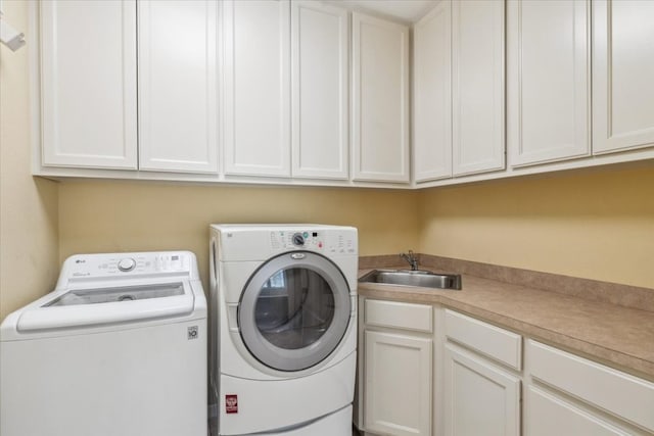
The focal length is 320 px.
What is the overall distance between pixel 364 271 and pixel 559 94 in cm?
149

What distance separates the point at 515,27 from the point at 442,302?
1.34m

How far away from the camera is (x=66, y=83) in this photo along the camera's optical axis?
4.75 ft

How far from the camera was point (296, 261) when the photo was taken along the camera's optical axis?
4.97ft

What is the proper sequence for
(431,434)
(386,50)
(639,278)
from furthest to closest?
(386,50) > (431,434) > (639,278)

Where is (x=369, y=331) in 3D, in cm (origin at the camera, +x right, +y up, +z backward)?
(23, -62, -177)

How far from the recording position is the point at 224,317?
4.66ft

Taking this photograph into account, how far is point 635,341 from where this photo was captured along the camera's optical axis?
101cm

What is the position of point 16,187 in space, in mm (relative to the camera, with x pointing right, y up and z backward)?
(-1244, 123, -1290)

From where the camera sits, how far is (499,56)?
1.57m

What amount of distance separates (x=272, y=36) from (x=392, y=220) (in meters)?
1.52

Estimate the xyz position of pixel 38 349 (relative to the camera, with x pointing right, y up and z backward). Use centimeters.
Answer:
(-93, -43, -104)

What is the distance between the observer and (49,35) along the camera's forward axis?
1.41 metres

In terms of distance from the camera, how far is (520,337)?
1.22 m

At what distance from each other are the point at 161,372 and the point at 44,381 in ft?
1.12

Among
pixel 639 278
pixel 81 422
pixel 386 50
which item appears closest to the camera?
pixel 81 422

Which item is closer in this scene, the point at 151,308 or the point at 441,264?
the point at 151,308

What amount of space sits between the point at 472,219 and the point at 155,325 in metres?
1.92

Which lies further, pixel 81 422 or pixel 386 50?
pixel 386 50

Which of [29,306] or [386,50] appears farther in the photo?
[386,50]

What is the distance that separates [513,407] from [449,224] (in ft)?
4.27

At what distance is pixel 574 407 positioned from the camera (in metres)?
1.05

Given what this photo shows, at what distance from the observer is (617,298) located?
142 centimetres
